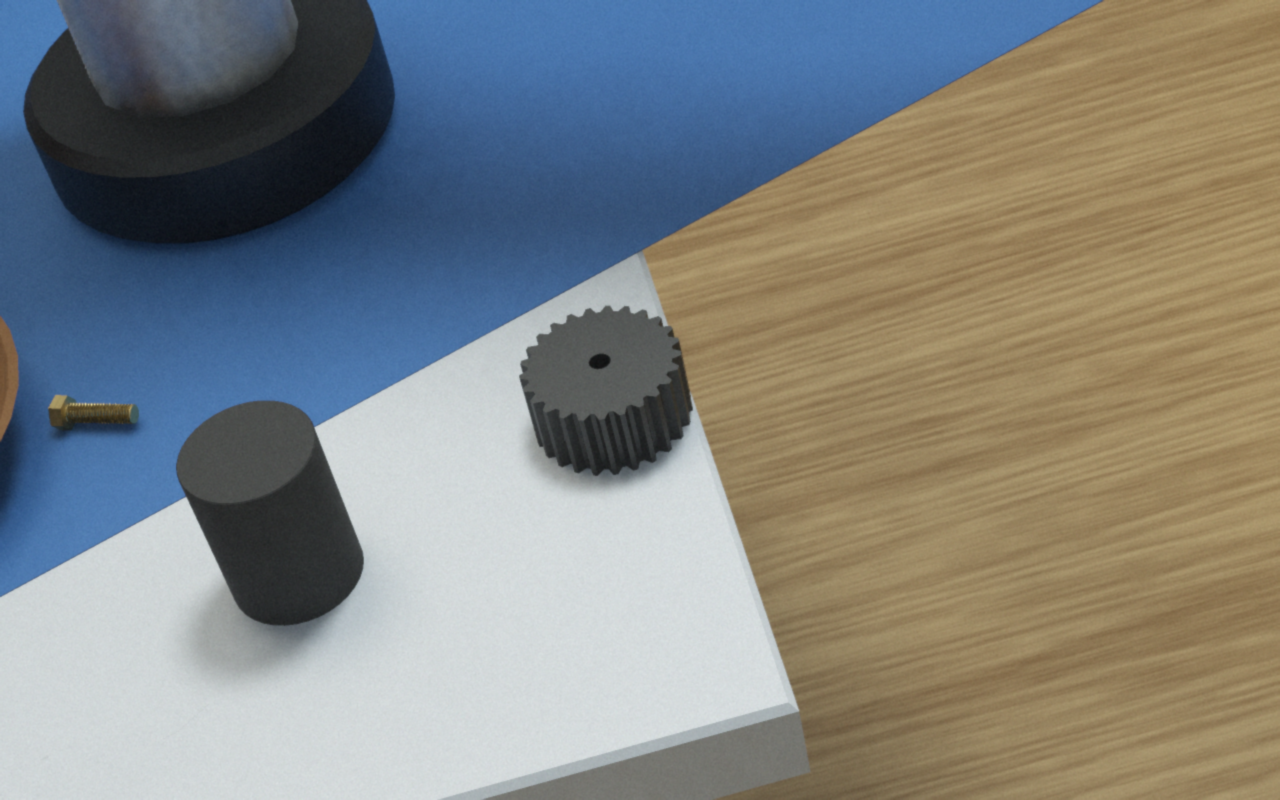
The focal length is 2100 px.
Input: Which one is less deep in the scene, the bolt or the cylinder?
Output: The cylinder
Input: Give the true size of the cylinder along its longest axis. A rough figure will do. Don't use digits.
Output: Six centimetres
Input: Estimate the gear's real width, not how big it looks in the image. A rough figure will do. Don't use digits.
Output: Four centimetres
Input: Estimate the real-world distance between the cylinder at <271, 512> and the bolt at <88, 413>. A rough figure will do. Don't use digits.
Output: Twelve centimetres
